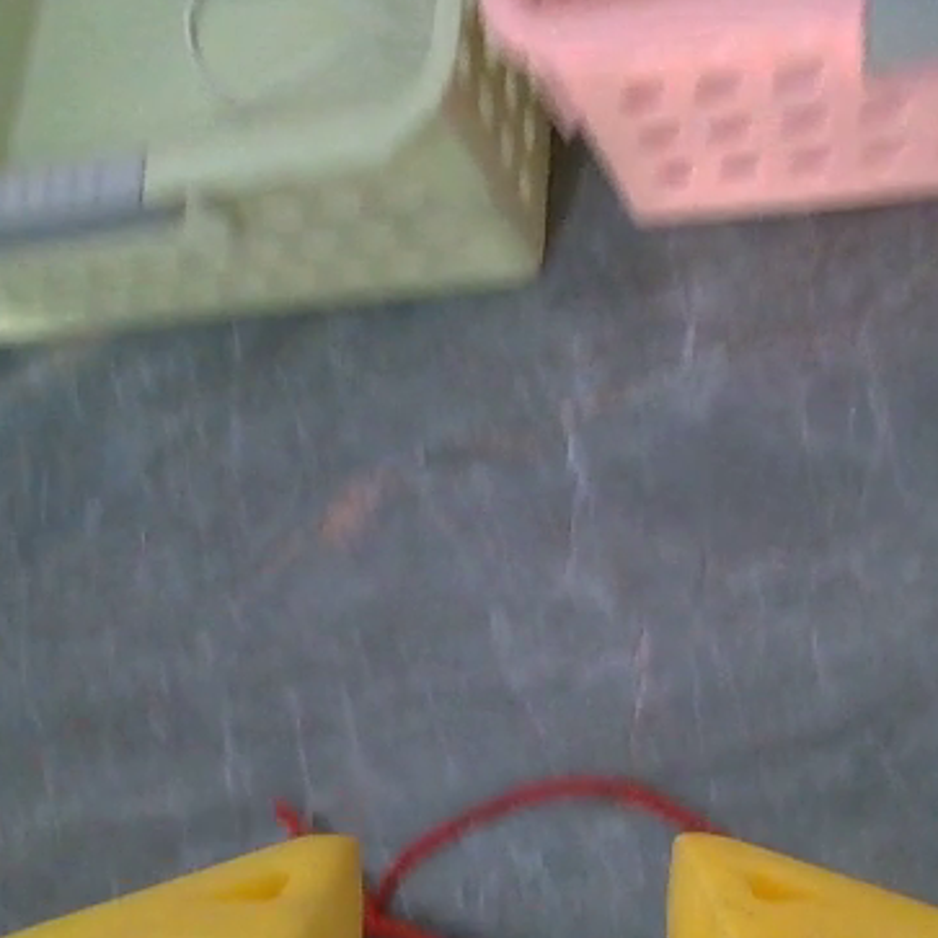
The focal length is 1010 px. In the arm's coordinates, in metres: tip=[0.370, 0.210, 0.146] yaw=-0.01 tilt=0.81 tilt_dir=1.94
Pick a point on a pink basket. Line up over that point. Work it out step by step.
Pink basket: pixel (706, 65)
Spot straight below the gripper: (745, 835)
Offset right in the picture: about 0.014 m (measured in the arm's xy plane; from this camera angle, the point appears left of the landing spot)
Offset up in the picture: about 0.131 m
Picture right, in the arm's axes = (cos(yaw), sin(yaw)) = (cos(-0.01), sin(-0.01)) = (1.000, -0.010)
Picture up, in the arm's axes = (-sin(yaw), cos(yaw)) = (0.010, 1.000)
Move = offset right * picture right + offset up * picture up = 0.014 * (1.000, -0.010) + 0.131 * (0.010, 1.000) = (0.015, 0.131) m
New position = tip + move = (0.370, 0.210) + (0.015, 0.131) = (0.385, 0.341) m
Distance to move = sqrt(0.015^2 + 0.131^2) = 0.132 m
Lined up before the move (within 0.02 m)? 0.132 >= 0.02, so no
